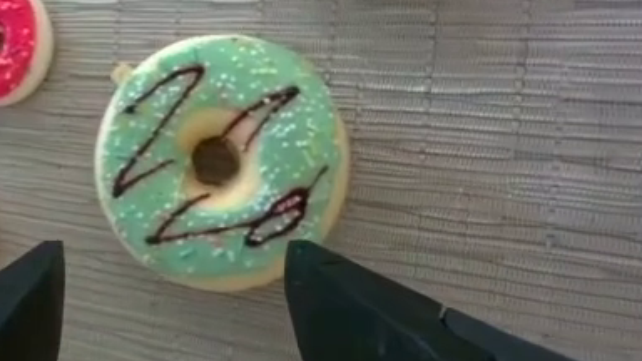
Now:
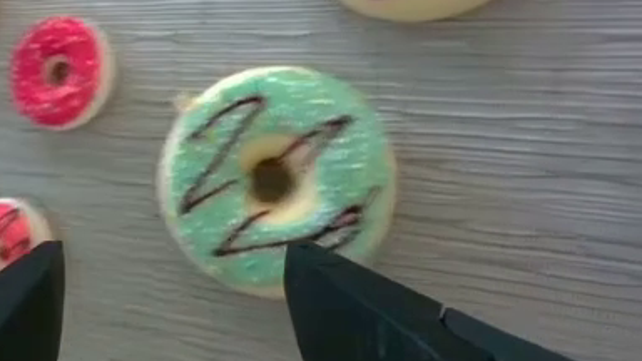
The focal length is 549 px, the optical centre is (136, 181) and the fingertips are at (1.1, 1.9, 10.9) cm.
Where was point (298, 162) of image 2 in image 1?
[241, 141]
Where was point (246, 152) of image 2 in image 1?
[184, 129]
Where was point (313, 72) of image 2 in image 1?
[258, 40]
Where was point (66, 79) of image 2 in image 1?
out of view
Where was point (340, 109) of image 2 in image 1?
[284, 79]
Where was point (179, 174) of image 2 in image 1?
[112, 153]
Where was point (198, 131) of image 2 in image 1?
[132, 104]
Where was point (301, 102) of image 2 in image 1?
[243, 72]
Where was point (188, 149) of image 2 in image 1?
[121, 125]
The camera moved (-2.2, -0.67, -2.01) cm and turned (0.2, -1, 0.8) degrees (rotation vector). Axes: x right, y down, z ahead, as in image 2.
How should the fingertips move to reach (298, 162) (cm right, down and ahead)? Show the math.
In image 1: (241, 141)
Lens distortion: small
With the camera's turn undone = (241, 141) rotated by (-0.2, 1, -0.8) degrees = (250, 141)
Disparity in x = 250 − 298 = -48 px
Pixels from centre = 250 − 136 = 114 px
Depth = (focal length × move right − pixels from centre × move ahead) ÷ disparity = (549 × (-2.2) − 114 × (-2.01)) ÷ (-48) = (-1207.8 − (-229.14)) ÷ (-48) = -978.66 ÷ (-48) = 20.4 cm
Right of the camera = (x − centre x) × depth ÷ focal length = (298 − 136) × 20.4 ÷ 549 = 6.0 cm
Down from the camera = (y − centre y) × depth ÷ focal length = (162 − 181) × 20.4 ÷ 549 = -0.7 cm
Offset = (right, down, depth) − fingertips = (6.0, -0.7, 20.4) − (1.1, 1.9, 10.9) = (4.9, -2.6, 9.5) cm
Between the fingers? no
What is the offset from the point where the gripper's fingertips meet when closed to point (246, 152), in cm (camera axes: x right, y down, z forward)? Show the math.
In image 1: (184, 129)
Lens distortion: small
With the camera's turn undone = (184, 129) rotated by (-0.2, 1, -0.8) degrees = (193, 130)
Disparity in x = 193 − 246 = -53 px
Pixels from centre = 193 − 136 = 57 px
Depth = (focal length × move right − pixels from centre × move ahead) ÷ disparity = (549 × (-2.2) − 57 × (-2.01)) ÷ (-53) = (-1207.8 − (-114.57)) ÷ (-53) = -1093.23 ÷ (-53) = 20.6 cm
Right of the camera = (x − centre x) × depth ÷ focal length = (246 − 136) × 20.6 ÷ 549 = 4.1 cm
Down from the camera = (y − centre y) × depth ÷ focal length = (152 − 181) × 20.6 ÷ 549 = -1.1 cm
Offset = (right, down, depth) − fingertips = (4.1, -1.1, 20.6) − (1.1, 1.9, 10.9) = (3.0, -3.0, 9.7) cm
Between the fingers? no
